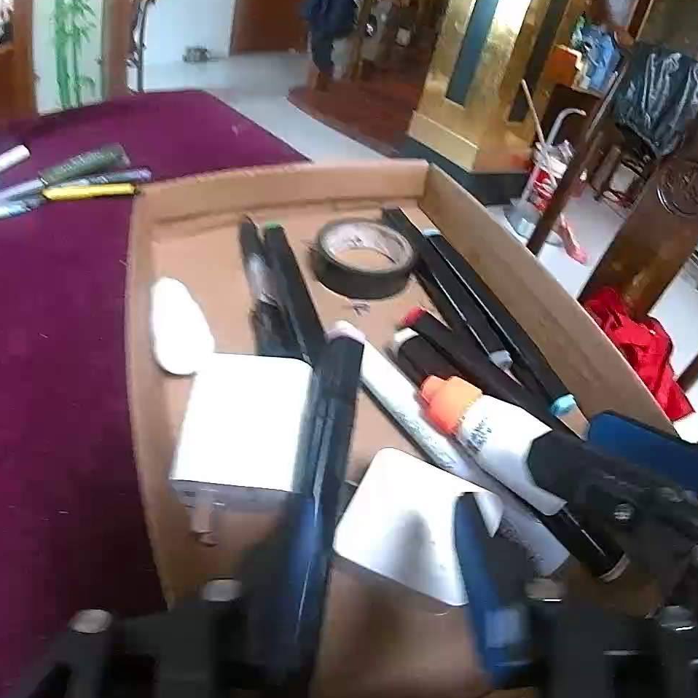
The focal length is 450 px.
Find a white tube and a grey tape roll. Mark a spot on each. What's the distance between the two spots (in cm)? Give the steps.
White tube: at (387, 384), depth: about 19.4 cm
Grey tape roll: at (378, 252), depth: about 27.2 cm
Offset across the image: about 8.3 cm
Depth offset = 27.2 - 19.4 = 7.8 cm
Straight-line distance = sqrt(offset across the image^2 + depth offset^2) = sqrt(8.3^2 + 7.8^2) = 11.4 cm
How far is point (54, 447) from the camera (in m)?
0.161
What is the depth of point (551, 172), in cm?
191.5
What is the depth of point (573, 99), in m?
1.761
